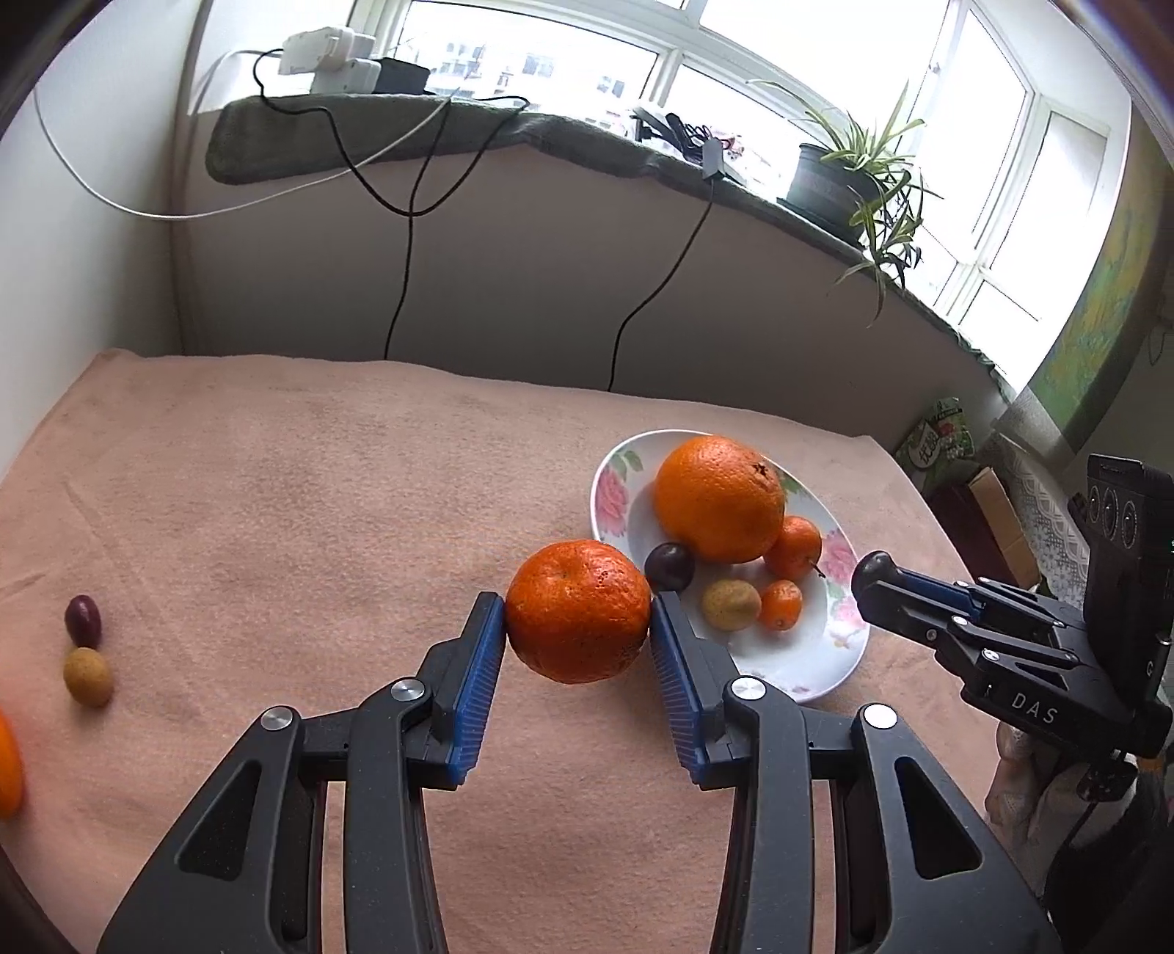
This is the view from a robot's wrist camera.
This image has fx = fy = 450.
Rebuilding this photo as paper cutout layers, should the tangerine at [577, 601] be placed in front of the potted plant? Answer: yes
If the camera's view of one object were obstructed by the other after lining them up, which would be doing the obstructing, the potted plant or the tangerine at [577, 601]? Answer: the tangerine
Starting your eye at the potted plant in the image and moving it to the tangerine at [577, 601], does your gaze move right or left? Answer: left
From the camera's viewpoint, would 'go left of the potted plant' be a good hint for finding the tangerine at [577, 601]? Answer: yes
